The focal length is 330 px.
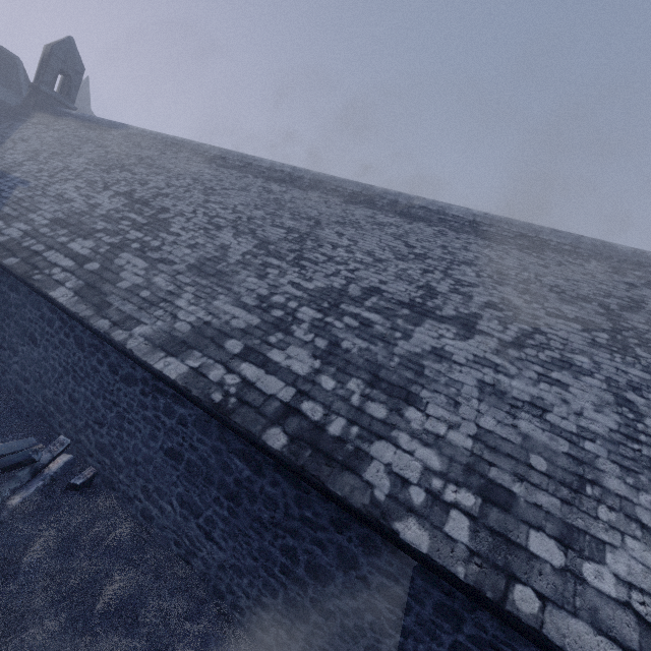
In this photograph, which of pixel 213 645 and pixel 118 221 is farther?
pixel 118 221

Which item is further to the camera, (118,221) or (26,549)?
(118,221)

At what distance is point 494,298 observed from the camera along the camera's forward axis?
22.6 ft

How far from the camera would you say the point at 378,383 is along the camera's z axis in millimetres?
5168

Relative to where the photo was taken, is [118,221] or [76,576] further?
[118,221]

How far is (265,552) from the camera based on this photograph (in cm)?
452

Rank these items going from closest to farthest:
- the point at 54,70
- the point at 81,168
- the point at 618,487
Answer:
1. the point at 618,487
2. the point at 81,168
3. the point at 54,70

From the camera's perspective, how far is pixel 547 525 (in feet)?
12.4

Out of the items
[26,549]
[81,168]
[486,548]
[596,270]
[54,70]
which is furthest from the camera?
[54,70]

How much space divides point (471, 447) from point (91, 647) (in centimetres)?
513

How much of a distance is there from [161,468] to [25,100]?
25.2 meters

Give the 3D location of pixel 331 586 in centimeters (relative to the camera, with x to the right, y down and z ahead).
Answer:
(7, 331, 413)

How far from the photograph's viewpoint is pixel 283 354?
5.60 meters

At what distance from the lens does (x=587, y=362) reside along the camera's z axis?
555cm

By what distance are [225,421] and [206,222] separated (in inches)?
260

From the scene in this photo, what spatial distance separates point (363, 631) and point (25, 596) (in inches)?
158

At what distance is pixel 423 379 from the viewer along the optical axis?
5.23m

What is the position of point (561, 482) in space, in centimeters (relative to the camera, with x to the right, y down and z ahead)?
(298, 198, 411)

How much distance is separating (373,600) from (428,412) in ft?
7.89

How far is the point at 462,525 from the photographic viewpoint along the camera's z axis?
148 inches

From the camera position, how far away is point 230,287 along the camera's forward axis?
23.1 feet

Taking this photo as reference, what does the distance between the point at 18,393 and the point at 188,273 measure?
456 centimetres

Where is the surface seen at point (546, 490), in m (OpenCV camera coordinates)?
(2.74, 2.05, 4.04)
